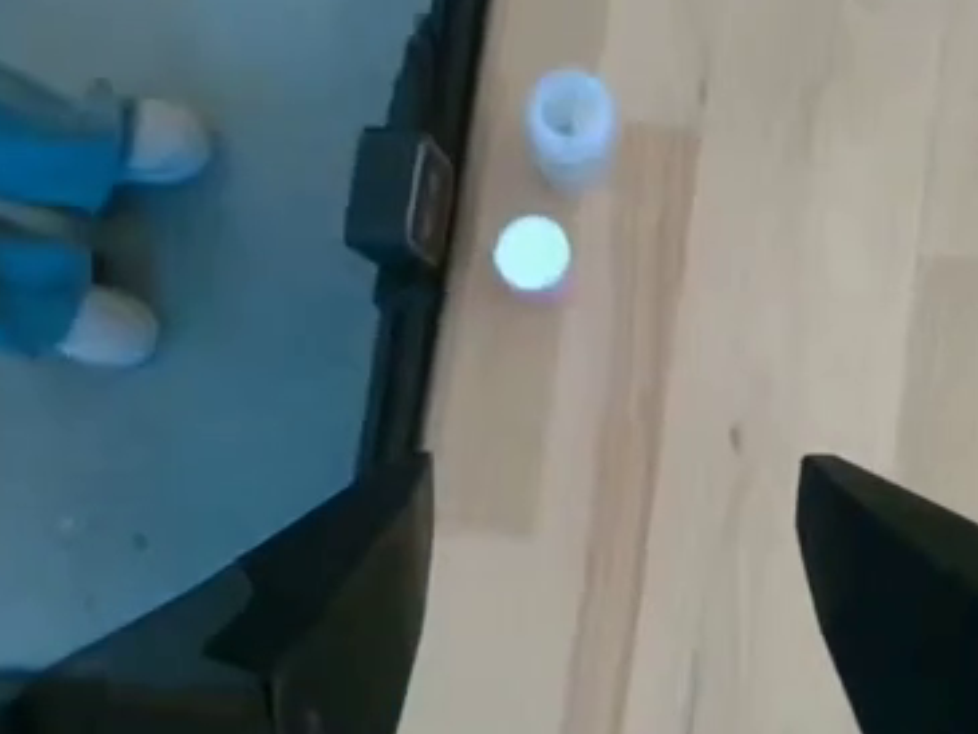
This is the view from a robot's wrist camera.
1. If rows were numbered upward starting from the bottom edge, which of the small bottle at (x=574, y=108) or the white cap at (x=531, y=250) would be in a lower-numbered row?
the white cap
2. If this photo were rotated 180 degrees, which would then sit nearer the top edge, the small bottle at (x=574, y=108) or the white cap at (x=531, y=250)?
the white cap
